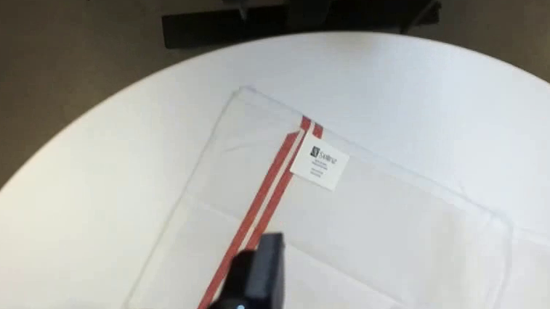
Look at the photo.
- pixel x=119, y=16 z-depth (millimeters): 1382
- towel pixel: x=384, y=215
